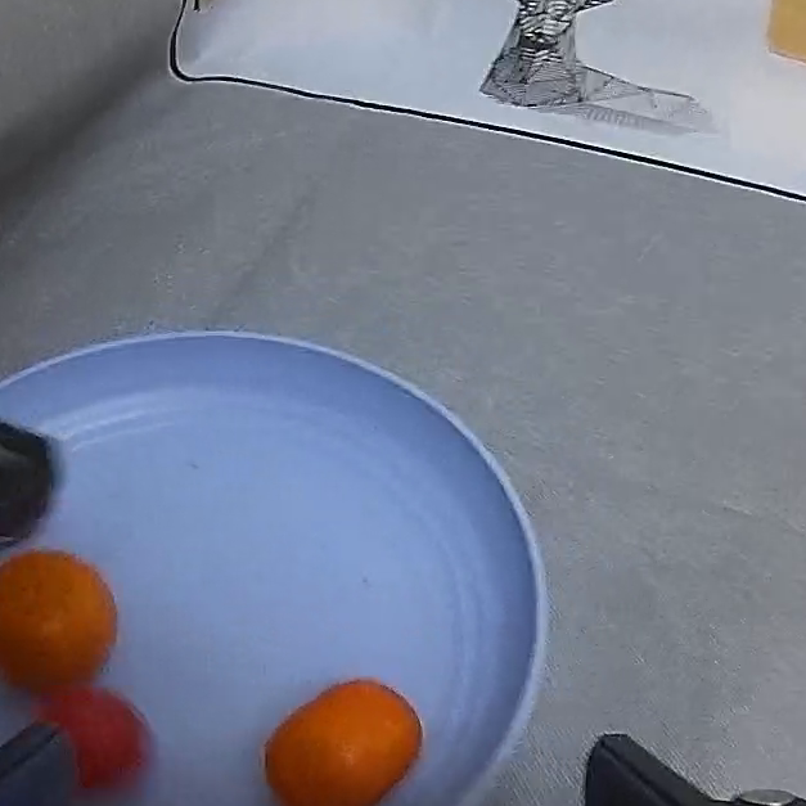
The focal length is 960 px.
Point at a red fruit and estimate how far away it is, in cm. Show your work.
Position in the image: (107, 733)
Edge pixels: (70, 688), (130, 781)
Size in the image = sqrt((130 - 70)^2 + (781 - 688)^2) = 111 px
Actual size ≈ 2.8 cm
Distance from the camera = focal length * actual size / size in the image = 960 * 2.8 / 111 = 24.2 cm
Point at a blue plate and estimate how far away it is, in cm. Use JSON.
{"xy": [292, 523], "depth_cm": 28.1}
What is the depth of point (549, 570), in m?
0.276
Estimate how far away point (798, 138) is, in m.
0.433
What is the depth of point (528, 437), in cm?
31.2
